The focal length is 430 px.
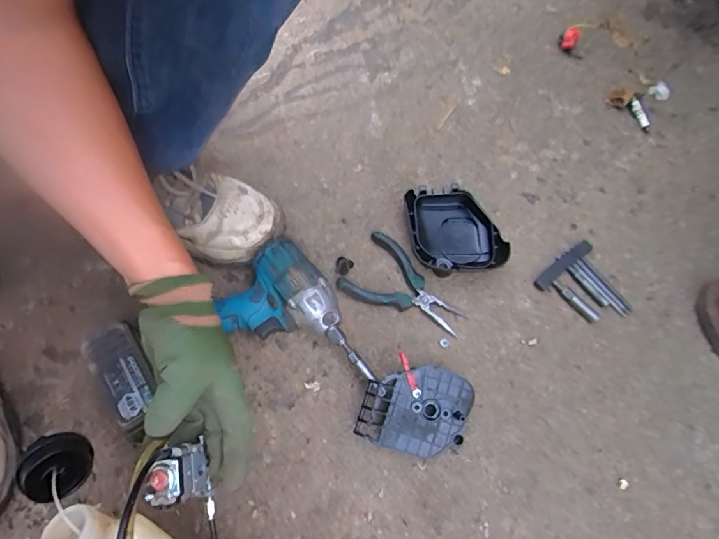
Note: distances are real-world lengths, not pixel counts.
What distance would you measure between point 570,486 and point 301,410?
11.34 inches

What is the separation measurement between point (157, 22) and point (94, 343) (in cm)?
30.7

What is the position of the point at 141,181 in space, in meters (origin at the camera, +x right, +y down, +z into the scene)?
(-0.171, -0.069, 0.336)

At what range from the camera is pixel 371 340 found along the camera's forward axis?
499 mm

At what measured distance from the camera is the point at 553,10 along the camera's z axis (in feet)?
2.304

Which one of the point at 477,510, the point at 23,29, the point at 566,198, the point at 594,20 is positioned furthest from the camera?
the point at 594,20

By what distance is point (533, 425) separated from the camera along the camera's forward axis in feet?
1.507

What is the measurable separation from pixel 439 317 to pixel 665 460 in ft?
0.885

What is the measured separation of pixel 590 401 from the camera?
469 millimetres

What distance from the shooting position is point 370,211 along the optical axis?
567mm

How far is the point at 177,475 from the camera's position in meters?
0.324

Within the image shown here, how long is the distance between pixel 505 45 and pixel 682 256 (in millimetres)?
404

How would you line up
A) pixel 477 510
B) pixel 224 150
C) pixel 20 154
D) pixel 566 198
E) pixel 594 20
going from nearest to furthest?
pixel 20 154
pixel 477 510
pixel 566 198
pixel 224 150
pixel 594 20

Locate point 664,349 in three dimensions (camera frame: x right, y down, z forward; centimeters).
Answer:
(34.1, 8.9, 48.0)

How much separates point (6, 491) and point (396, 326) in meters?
0.429

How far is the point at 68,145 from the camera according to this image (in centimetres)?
30.5

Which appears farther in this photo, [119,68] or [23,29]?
[119,68]

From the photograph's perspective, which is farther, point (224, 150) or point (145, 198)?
point (224, 150)

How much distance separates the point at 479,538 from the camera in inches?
16.64

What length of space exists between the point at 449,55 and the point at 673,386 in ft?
1.790

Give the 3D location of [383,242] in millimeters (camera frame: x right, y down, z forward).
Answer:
(30, -33, 536)

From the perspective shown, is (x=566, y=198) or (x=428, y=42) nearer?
(x=566, y=198)

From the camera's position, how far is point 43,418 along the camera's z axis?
18.16 inches
